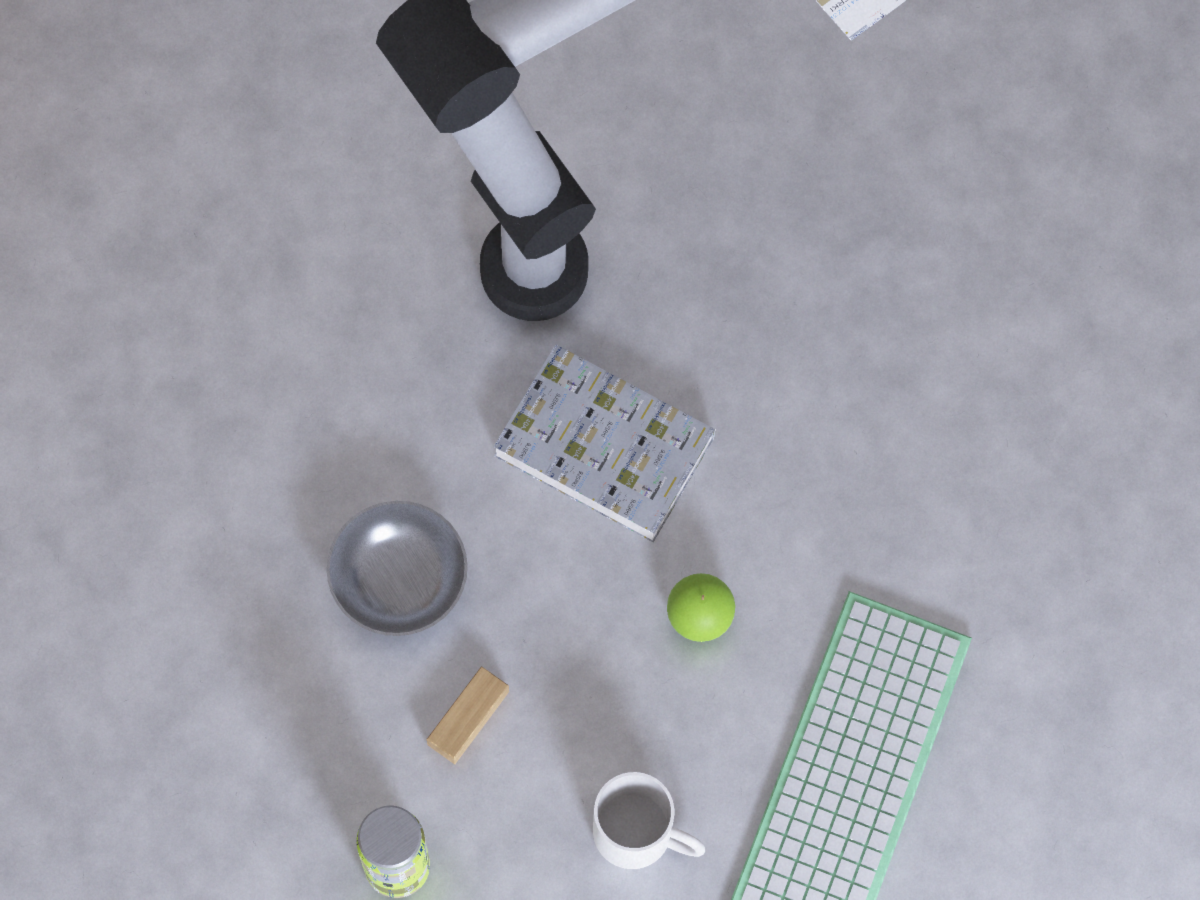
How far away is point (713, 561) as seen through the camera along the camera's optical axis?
3.010 metres

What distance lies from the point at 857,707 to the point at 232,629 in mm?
622

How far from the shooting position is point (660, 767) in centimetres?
294.2

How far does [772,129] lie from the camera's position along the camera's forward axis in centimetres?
316.1

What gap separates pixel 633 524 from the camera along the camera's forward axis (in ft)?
9.846

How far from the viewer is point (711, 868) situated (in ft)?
9.550

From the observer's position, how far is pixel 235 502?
3022mm

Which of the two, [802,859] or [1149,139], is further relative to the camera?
[1149,139]

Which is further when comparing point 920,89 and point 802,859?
point 920,89

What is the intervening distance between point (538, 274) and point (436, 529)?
0.277 m

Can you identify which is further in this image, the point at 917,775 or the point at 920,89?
the point at 920,89

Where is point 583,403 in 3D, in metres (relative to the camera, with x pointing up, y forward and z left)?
(0.047, 3.028, 0.017)

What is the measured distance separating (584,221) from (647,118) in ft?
0.916

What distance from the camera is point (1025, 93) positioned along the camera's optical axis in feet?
10.430

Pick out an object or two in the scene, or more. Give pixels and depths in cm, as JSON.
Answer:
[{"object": "bowl", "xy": [397, 568], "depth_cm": 299.8}, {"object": "block", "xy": [468, 715], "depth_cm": 292.7}]

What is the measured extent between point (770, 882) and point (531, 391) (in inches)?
21.55

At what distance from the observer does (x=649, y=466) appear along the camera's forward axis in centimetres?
300.8

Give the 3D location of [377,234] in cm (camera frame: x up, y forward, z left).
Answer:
(22.3, 311.6, 23.1)
